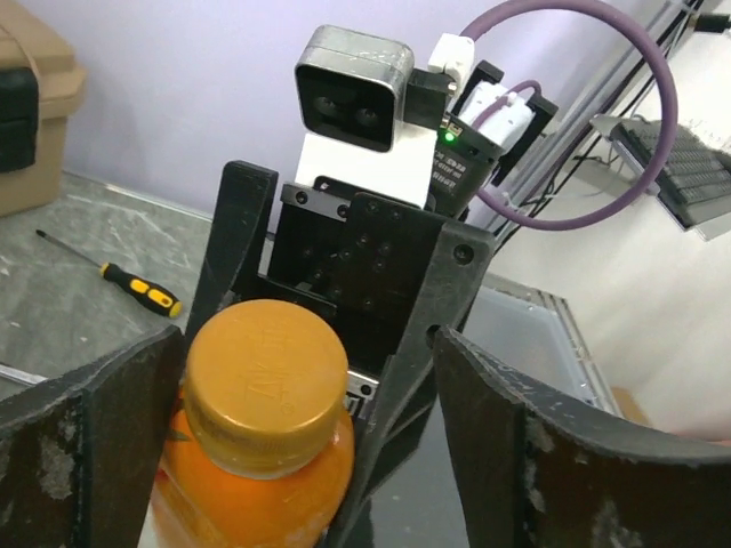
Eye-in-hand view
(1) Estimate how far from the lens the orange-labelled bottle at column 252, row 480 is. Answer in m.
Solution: 0.121 m
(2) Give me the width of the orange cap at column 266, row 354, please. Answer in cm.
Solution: 3.6 cm
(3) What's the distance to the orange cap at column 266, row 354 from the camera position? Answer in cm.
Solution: 11.9 cm
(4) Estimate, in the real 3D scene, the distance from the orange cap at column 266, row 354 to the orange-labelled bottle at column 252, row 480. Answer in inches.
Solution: 1.2 in
